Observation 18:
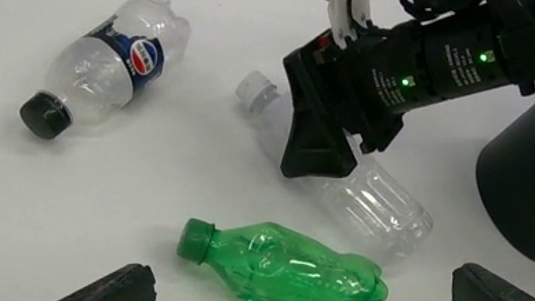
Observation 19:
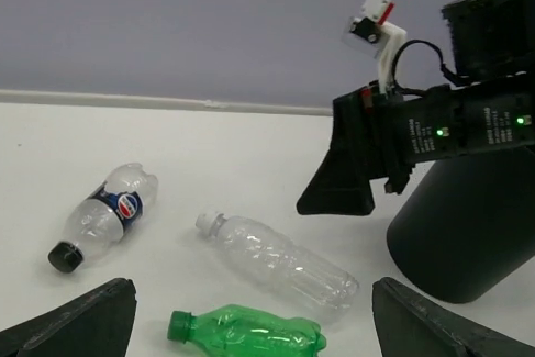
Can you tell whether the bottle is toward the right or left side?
Left.
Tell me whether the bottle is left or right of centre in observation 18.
Left.
